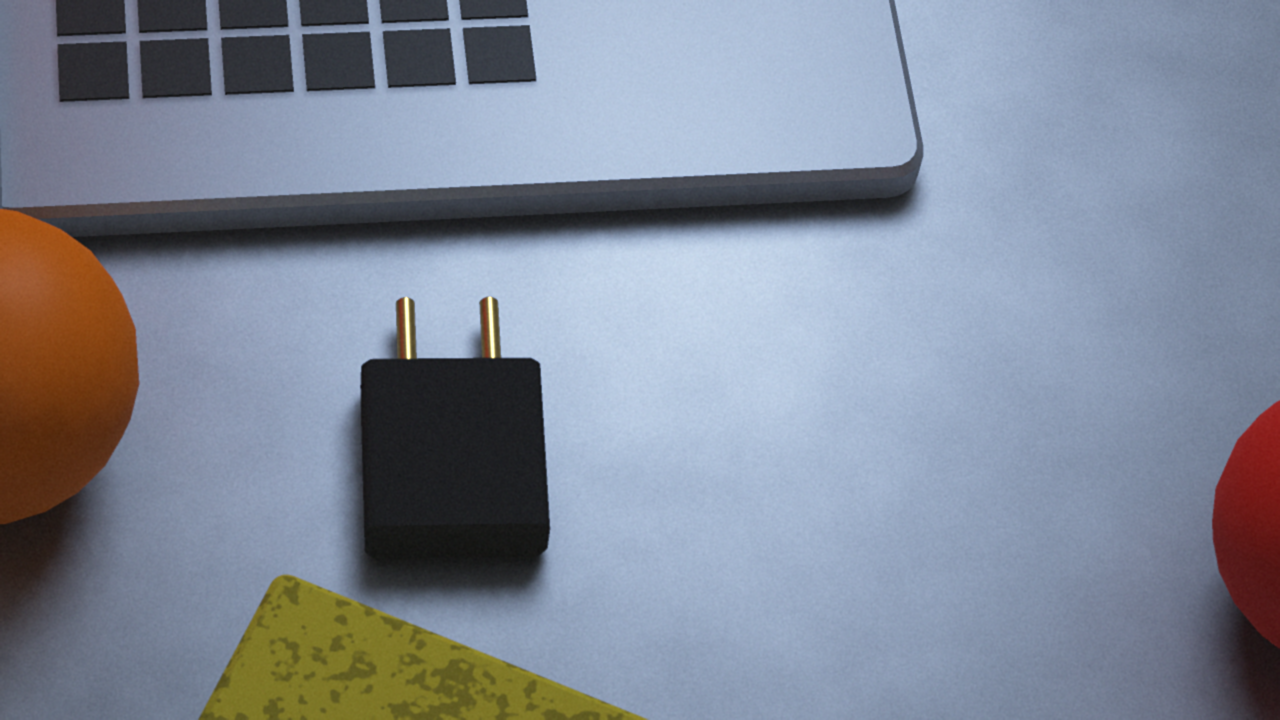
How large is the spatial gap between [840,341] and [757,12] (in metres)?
0.088

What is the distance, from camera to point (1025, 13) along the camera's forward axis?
0.838 metres

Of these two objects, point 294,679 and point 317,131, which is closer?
point 294,679

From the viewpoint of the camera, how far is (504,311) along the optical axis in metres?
0.778

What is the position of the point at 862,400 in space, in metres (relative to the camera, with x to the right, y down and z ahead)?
(0.051, 0.009, 0.774)

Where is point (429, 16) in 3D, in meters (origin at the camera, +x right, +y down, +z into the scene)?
(-0.050, -0.082, 0.805)

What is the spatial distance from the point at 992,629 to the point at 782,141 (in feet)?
0.424

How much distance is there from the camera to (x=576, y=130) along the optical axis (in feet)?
2.600

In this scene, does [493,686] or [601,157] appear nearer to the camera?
[493,686]

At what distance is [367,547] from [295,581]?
47 mm

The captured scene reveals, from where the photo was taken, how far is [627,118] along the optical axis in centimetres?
79.6

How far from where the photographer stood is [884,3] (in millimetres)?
821

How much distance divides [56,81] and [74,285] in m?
0.097

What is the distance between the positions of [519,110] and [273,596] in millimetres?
156

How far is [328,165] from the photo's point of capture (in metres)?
0.781

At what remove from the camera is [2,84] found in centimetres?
78.5

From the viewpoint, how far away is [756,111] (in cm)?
80.0

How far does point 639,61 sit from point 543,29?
2.4 cm

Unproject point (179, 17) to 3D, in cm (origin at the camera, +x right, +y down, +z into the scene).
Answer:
(-10.8, -8.1, 79.8)

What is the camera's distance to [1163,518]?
0.765 metres

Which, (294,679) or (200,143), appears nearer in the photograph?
(294,679)

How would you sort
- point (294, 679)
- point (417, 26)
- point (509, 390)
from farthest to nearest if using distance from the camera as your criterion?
1. point (417, 26)
2. point (509, 390)
3. point (294, 679)

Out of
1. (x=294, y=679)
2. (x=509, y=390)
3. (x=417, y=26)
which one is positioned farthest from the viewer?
(x=417, y=26)
